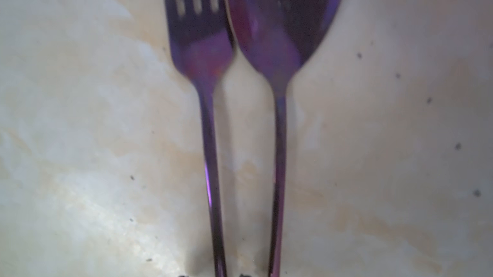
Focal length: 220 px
**Question:** If a visual-servo error is the purple spoon at x=280, y=19's pixel position minus the purple fork at x=206, y=153's, does the x part of that error point left or right?
[A] left
[B] right
**Answer:** [B]

**Question:** From the camera, which is not to the left of the other, the purple spoon at x=280, y=19 or the purple fork at x=206, y=153?
[A] the purple spoon
[B] the purple fork
**Answer:** [A]

**Question:** If the image is revealed gradually from the bottom up, which of the purple spoon at x=280, y=19 or the purple fork at x=206, y=153 appears last?
[A] the purple fork
[B] the purple spoon
**Answer:** [B]

**Question:** Scanning the photo from top to bottom, do you reach the purple fork at x=206, y=153 after the purple spoon at x=280, y=19?
[A] no
[B] yes
**Answer:** [B]

